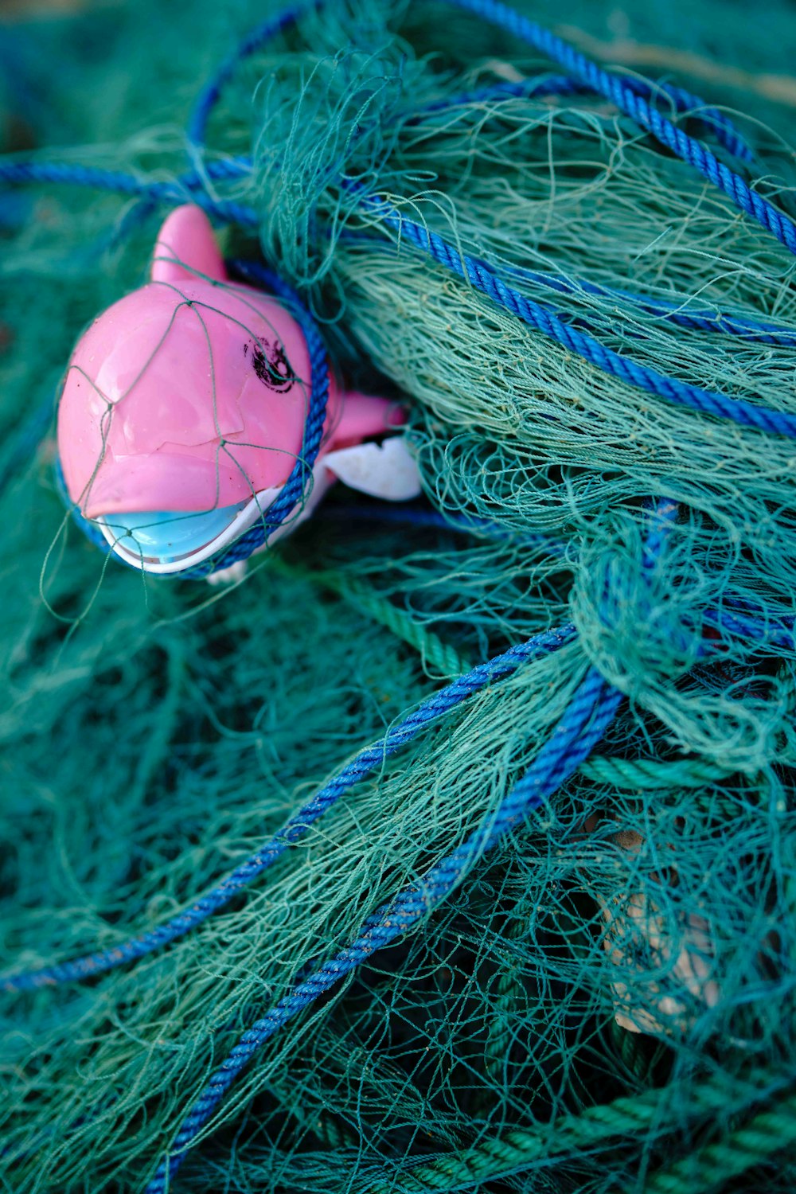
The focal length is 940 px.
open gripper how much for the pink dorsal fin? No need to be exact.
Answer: 0.02 m
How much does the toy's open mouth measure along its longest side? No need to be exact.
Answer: 0.04 m
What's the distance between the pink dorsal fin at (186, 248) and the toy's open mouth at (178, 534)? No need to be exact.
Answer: 0.09 m
